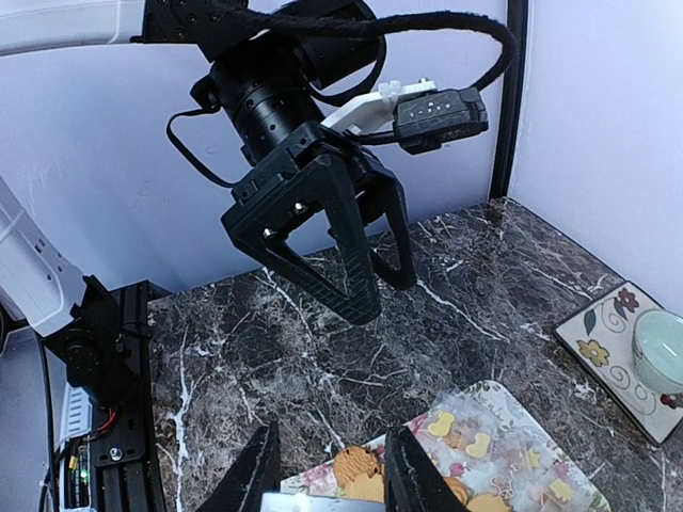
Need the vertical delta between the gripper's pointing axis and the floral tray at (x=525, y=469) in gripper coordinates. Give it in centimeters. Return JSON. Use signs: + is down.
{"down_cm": 21.2}
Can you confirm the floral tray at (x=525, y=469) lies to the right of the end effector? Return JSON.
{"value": true}
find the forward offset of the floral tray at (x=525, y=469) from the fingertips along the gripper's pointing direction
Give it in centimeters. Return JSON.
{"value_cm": 9.8}
